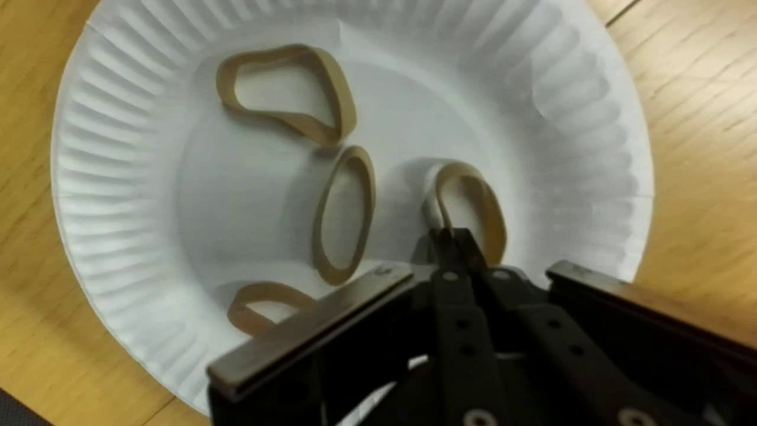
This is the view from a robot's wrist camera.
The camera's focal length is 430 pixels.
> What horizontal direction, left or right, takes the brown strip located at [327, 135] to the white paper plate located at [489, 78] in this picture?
right
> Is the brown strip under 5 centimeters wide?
Yes.
